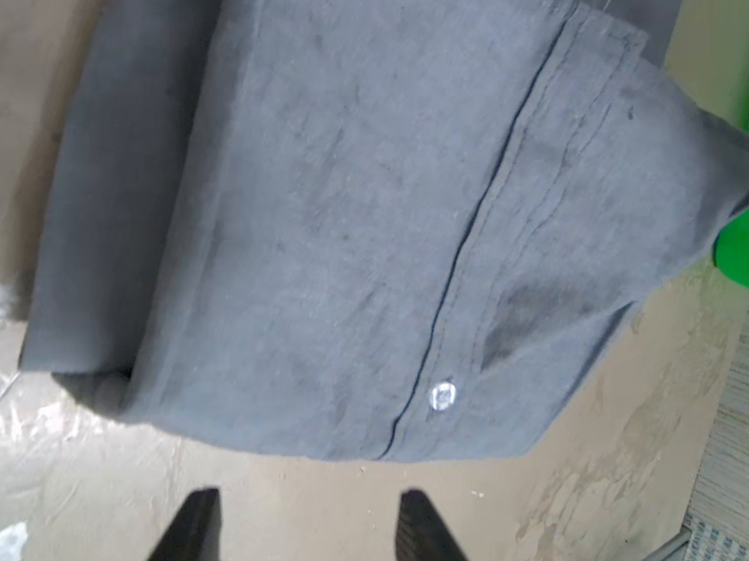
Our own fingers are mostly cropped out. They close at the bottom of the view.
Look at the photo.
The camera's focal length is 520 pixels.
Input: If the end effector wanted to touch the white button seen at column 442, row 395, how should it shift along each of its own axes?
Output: right by 5.4 cm, then down by 5.8 cm, then forward by 8.9 cm
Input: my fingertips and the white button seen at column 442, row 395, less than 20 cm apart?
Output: yes
